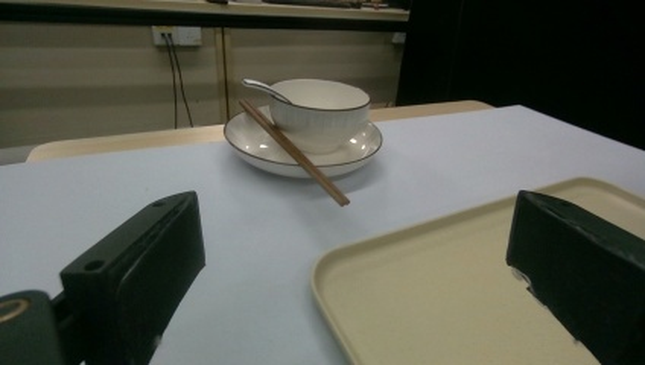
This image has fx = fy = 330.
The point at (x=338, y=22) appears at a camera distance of 1.360 m.
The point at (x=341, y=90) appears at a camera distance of 0.413 m.
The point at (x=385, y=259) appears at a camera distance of 0.252 m.
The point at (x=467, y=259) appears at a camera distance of 0.261 m.
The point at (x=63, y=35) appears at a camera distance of 1.150 m.
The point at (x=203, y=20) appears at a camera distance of 1.194 m.
